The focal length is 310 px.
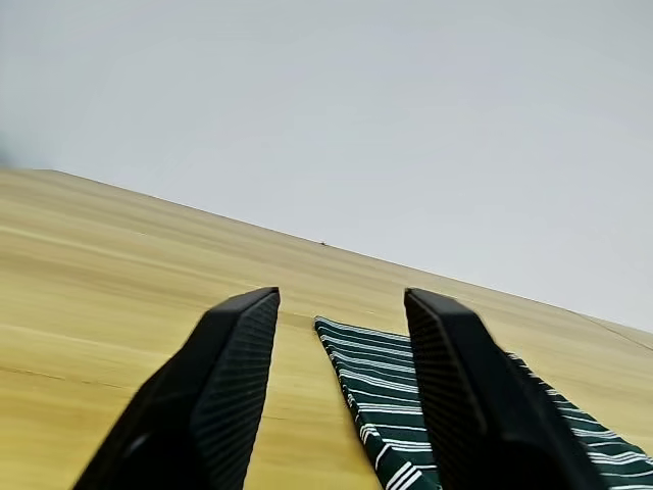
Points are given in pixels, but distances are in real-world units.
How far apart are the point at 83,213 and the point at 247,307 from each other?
1.801 feet

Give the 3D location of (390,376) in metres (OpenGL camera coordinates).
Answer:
(0.058, -0.111, -0.310)

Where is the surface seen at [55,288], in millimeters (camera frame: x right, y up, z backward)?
(-245, -20, -273)

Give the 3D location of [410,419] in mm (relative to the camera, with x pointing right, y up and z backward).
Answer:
(65, -127, -255)

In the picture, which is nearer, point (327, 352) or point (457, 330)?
point (457, 330)

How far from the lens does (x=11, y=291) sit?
0.813 ft

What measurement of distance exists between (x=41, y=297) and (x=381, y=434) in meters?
0.295

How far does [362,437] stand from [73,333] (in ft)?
0.731

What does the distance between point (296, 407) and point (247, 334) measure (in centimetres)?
17.9

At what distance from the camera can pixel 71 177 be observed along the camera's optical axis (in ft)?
2.177

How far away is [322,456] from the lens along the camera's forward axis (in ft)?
0.637

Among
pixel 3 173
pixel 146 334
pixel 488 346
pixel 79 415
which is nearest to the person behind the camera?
pixel 488 346

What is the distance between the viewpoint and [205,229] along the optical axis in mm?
609

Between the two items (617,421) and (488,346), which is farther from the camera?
(617,421)

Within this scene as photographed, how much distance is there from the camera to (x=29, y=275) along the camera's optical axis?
278 millimetres

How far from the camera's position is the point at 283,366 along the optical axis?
0.272 m

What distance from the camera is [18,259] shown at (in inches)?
11.70

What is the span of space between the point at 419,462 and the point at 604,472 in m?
0.196

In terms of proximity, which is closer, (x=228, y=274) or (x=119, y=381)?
(x=119, y=381)

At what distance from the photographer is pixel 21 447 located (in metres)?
0.142

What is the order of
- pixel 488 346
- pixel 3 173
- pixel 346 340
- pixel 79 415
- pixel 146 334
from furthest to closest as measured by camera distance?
pixel 3 173 > pixel 346 340 > pixel 146 334 > pixel 79 415 > pixel 488 346

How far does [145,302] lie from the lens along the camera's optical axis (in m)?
0.298

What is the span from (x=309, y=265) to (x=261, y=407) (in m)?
0.506
